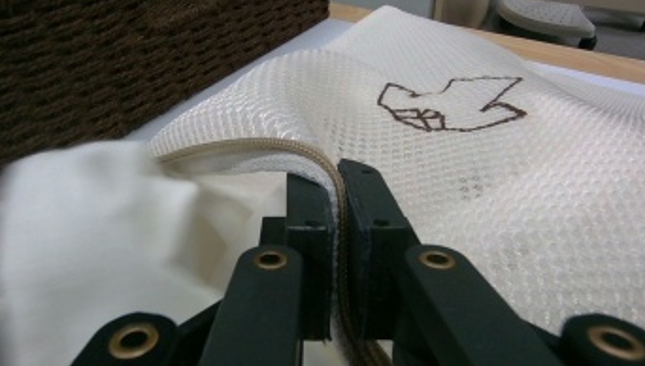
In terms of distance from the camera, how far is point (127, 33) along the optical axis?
0.28 meters

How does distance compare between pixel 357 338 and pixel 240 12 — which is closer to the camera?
pixel 357 338

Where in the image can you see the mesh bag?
(502, 189)

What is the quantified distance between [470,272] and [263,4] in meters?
0.36

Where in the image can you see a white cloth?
(87, 246)

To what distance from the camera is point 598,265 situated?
0.518 ft

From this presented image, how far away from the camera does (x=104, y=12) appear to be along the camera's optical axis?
26.1 cm

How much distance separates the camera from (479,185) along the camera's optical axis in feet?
0.64

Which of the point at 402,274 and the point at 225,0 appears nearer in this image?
the point at 402,274

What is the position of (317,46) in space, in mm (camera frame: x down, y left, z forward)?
(-138, 5, 408)

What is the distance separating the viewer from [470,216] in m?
0.18

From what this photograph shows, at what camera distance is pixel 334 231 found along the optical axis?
90 millimetres

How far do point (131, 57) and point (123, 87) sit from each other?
0.90 inches

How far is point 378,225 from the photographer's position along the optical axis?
8.0 centimetres

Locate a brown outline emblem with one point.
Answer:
(451,106)

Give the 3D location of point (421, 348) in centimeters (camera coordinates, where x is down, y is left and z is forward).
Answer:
(2.7, -1.6, 6.9)

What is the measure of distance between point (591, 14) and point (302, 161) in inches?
79.76

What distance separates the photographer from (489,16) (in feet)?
5.70

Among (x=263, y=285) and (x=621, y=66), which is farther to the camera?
(x=621, y=66)

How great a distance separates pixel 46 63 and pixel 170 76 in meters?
0.09
